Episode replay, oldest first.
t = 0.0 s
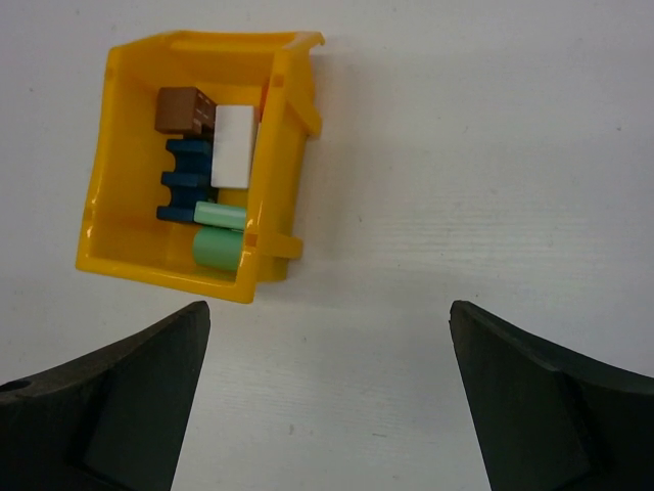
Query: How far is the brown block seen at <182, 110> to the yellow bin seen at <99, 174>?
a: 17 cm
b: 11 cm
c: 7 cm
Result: c
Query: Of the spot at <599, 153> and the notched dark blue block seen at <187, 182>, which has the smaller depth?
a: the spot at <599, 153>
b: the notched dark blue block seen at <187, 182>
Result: a
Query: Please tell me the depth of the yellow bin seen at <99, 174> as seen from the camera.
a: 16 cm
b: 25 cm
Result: b
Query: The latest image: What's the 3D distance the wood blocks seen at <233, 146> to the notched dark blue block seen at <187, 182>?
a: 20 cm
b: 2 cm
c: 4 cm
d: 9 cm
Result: c
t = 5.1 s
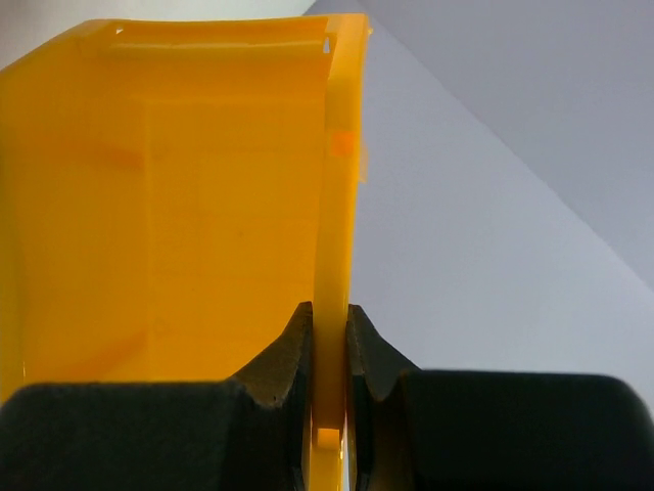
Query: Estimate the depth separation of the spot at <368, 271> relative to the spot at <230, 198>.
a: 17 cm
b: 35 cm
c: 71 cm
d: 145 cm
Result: b
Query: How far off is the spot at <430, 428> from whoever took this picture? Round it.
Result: 3 cm
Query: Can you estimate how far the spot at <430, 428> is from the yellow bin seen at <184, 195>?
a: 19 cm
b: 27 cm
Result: a
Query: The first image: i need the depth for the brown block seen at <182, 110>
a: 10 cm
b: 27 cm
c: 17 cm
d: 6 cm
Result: b
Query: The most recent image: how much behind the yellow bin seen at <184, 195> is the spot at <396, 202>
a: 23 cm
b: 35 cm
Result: b
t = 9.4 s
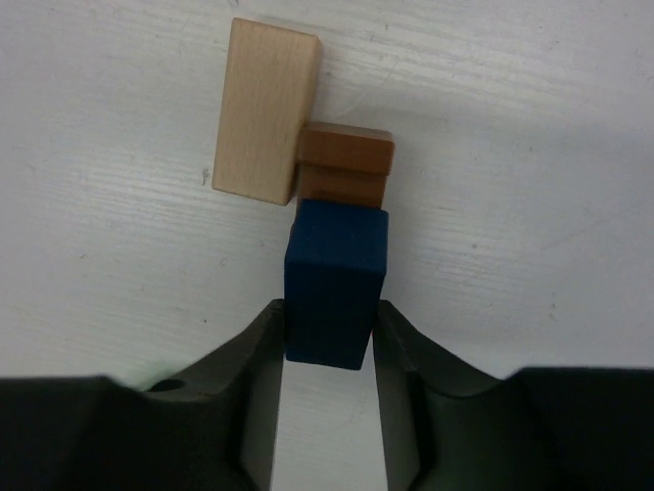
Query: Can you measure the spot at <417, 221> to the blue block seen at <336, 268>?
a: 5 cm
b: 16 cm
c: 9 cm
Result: a
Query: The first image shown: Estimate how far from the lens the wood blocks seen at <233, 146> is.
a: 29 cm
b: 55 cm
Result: a
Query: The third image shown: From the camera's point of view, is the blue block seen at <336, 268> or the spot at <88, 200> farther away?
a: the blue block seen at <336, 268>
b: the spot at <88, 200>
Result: b
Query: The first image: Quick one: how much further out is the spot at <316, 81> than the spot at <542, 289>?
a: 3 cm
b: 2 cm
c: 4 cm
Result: c
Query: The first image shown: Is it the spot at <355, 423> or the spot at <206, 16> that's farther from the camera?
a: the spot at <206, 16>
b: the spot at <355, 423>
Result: a
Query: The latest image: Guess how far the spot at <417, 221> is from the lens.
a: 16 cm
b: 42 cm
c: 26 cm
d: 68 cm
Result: a
